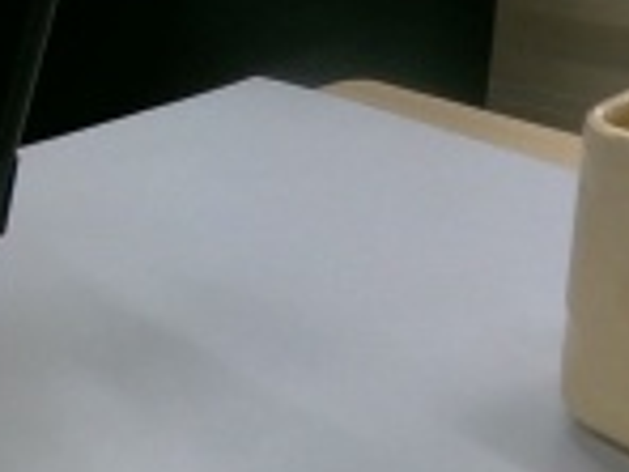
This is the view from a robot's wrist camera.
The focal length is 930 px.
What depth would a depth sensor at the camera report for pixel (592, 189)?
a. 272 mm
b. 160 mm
a. 272 mm
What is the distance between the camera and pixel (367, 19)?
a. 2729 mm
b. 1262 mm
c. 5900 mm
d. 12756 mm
b. 1262 mm
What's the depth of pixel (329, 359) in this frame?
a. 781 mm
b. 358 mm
b. 358 mm
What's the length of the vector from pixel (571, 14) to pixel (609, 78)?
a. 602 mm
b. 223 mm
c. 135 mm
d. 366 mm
c. 135 mm
